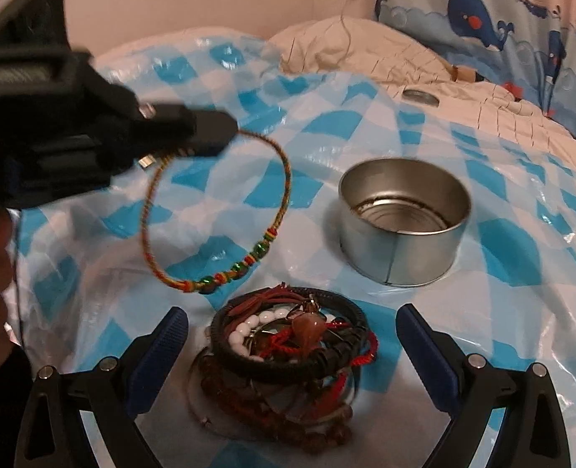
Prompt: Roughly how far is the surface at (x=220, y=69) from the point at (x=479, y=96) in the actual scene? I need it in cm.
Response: 72.6cm

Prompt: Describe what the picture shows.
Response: A black gripper is over a blue and white cloth, with a beaded bracelet hanging near it, a pile of bracelets below and an open metal cup to the right.

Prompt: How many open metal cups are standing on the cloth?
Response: There is one open metal cup.

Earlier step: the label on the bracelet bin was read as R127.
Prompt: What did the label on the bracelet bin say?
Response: It said R127.

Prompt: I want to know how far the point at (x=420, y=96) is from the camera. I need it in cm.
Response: 53.2cm

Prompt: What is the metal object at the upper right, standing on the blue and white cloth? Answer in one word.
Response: Cup

